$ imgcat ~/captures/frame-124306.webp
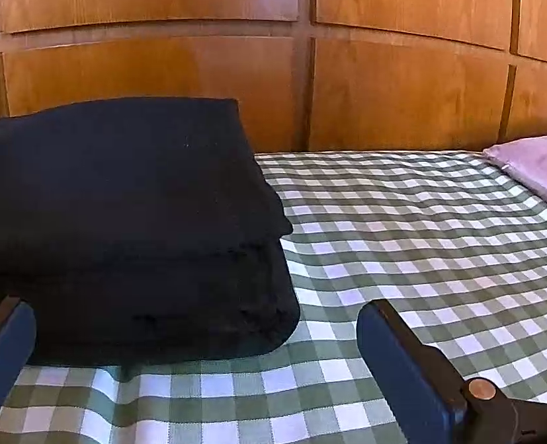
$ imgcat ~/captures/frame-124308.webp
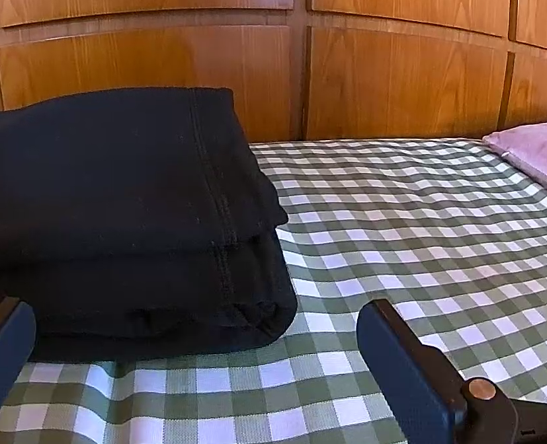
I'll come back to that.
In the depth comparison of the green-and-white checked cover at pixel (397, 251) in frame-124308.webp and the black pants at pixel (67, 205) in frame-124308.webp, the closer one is the black pants.
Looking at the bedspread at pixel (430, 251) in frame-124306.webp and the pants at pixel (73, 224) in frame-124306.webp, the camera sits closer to the pants.
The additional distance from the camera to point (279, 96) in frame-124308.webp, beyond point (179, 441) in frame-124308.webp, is 36.3 centimeters.
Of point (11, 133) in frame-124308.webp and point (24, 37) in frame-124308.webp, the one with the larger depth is point (24, 37) in frame-124308.webp.
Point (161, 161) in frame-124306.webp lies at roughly 23.4 centimeters from the camera.
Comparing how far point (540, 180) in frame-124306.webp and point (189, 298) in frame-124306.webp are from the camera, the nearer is point (189, 298) in frame-124306.webp.
